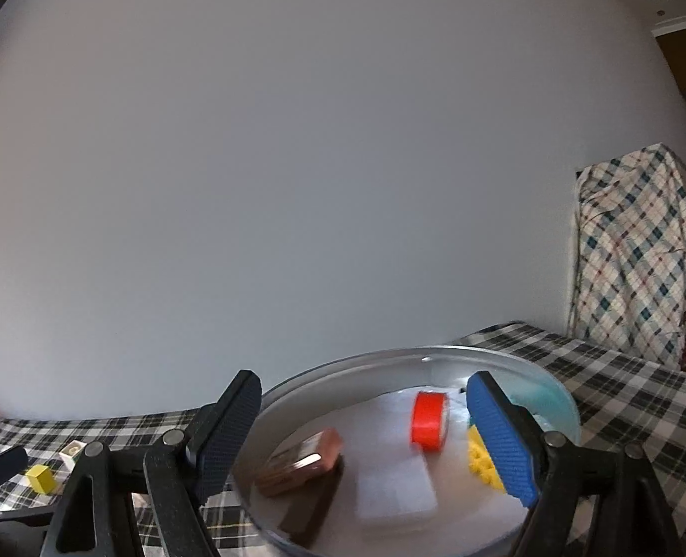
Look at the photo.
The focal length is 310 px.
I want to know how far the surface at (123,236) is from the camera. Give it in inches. Around 13.6 inches.
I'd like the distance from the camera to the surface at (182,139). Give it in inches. 13.8 inches from the camera.
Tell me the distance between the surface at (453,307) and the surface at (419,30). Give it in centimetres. Best guess: 49.2 centimetres.
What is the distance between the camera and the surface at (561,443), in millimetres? About 59 millimetres from the camera.
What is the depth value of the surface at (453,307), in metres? I'd say 0.469 metres.
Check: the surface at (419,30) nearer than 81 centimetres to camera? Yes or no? Yes
